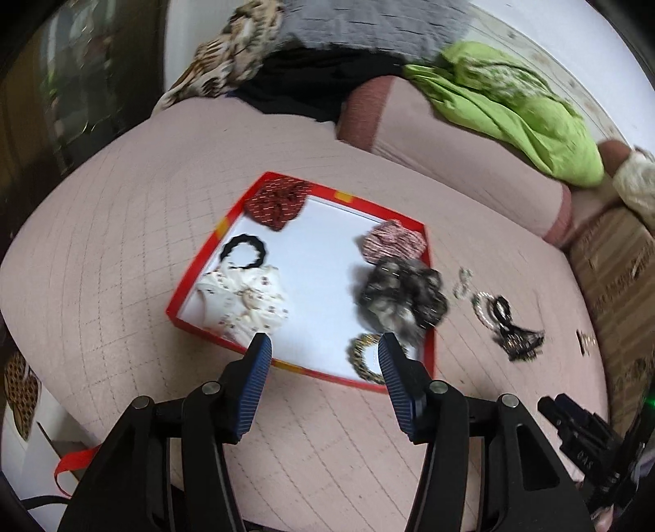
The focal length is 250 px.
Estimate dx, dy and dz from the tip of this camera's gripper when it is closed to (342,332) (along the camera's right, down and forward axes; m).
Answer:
(0.016, 0.025, 0.121)

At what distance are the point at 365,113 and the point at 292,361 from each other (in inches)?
23.13

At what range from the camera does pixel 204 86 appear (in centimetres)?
52.6

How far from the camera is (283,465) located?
0.541ft

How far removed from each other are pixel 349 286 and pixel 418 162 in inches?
18.22

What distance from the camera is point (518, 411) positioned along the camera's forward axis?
0.178 feet

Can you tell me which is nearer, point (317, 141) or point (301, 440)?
point (301, 440)

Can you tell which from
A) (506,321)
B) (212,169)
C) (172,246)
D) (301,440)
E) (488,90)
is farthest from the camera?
(488,90)

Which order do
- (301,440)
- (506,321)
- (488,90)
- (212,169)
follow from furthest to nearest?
(488,90), (212,169), (506,321), (301,440)

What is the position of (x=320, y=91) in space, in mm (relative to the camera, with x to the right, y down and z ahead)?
(-16, -488, 545)

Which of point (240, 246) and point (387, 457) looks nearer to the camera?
point (387, 457)

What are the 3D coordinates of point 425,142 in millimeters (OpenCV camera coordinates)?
(250, -327, 533)

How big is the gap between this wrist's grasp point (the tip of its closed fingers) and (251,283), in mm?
120

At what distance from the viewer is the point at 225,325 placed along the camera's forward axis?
0.198m

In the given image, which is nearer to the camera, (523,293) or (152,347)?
(152,347)

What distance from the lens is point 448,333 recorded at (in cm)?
29.1

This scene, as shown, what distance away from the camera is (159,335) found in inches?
7.98

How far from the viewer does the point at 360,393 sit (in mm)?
219

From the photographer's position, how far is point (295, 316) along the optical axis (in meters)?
0.250

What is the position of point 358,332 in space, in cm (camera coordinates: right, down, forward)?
(3.4, 6.2, 25.5)

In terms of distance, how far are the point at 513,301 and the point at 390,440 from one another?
33.9 centimetres

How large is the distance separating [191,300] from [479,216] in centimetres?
59.7

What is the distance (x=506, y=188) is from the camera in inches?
21.10

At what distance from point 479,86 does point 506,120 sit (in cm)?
11.4

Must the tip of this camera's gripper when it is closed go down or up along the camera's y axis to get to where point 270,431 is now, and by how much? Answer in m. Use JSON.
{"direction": "down", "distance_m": 0.101}

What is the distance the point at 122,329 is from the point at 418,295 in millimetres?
310

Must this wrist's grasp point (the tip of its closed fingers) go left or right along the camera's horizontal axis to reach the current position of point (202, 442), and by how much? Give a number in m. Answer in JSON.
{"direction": "left", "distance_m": 0.033}
